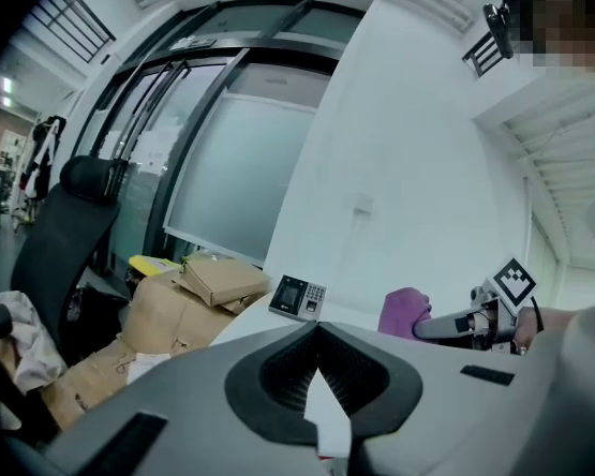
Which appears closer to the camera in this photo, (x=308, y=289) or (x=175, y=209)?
(x=308, y=289)

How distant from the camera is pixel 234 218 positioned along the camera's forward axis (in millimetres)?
1111

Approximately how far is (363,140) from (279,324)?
92.1 centimetres

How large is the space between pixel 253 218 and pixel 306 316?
0.823 m

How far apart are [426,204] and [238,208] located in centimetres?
118.9

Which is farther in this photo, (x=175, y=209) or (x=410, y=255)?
(x=175, y=209)

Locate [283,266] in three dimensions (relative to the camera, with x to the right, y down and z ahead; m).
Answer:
(-0.065, 0.130, 0.735)

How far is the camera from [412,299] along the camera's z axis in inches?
8.16

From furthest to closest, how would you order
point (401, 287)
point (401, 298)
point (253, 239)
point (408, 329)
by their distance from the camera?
point (253, 239) > point (401, 287) > point (401, 298) > point (408, 329)

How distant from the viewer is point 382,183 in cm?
74.5

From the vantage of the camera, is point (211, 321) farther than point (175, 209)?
No

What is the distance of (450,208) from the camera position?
73.5 cm

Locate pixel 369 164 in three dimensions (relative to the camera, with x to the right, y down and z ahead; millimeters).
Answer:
(362, -384, 747)

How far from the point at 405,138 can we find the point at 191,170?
1509mm

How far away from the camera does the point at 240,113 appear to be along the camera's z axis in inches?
44.69

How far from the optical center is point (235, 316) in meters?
0.460

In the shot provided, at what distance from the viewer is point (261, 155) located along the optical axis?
3.665 feet

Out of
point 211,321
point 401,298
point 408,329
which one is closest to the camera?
point 408,329

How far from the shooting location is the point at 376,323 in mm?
584

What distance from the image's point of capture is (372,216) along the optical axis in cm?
74.5

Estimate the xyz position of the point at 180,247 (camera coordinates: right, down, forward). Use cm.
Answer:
(-98.4, 6.6, 122.1)

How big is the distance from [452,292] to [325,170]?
3.521 ft

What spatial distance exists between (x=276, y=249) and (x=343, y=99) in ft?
3.024
